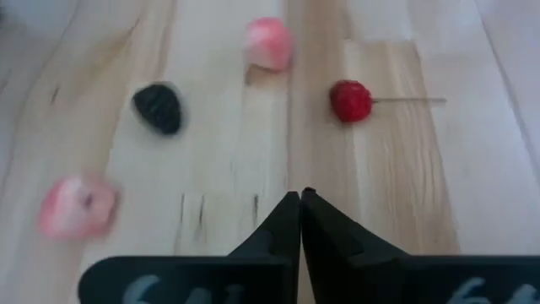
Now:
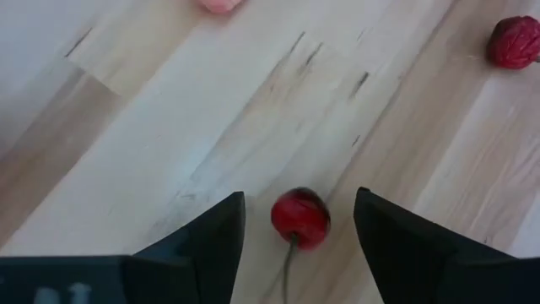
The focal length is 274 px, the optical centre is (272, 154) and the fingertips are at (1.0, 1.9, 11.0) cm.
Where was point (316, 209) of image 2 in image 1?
out of view
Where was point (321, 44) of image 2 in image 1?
[203, 196]
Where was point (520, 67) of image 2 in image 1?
[367, 114]
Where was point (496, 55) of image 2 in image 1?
[344, 116]
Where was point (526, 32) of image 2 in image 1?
[350, 93]
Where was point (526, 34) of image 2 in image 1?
[351, 93]
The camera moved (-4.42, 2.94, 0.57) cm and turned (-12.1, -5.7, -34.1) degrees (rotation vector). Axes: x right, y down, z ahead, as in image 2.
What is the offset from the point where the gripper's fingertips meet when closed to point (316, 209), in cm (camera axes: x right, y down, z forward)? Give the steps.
Same point in image 1: out of view, so can't triangulate
Depth by eye ≈ 11.5 cm
Right of the camera = (x − centre x) × depth / focal length = (316 − 272) × 11.5 / 274 = 1.8 cm
Down from the camera = (y − centre y) × depth / focal length = (209 − 154) × 11.5 / 274 = 2.3 cm
From the fingertips = (right, down, depth) − fingertips = (1.8, 2.3, 11.5) − (1.0, 1.9, 11.0) = (0.8, 0.4, 0.5) cm
Between the fingers? yes
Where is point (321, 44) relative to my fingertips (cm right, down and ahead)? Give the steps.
Same point in image 1: (203, 196)
Lens distortion: small
Corrected for the turn = (203, 196) rotated by (12.1, 5.7, 34.1) degrees = (235, 104)
Disparity in x = 235 − 321 = -86 px
Pixels from centre = 235 − 272 = -37 px
Depth = (focal length × move right − pixels from centre × move ahead) / disparity = (274 × (-4.42) − (-37) × 0.57) / (-86) = (-1211.08 − (-21.09)) / (-86) = -1189.99 / (-86) = 13.8 cm
Right of the camera = (x − centre x) × depth / focal length = (321 − 272) × 13.8 / 274 = 2.5 cm
Down from the camera = (y − centre y) × depth / focal length = (44 − 154) × 13.8 / 274 = -5.5 cm
From the fingertips = (right, down, depth) − fingertips = (2.5, -5.5, 13.8) − (1.0, 1.9, 11.0) = (1.5, -7.4, 2.8) cm
Between the fingers? no
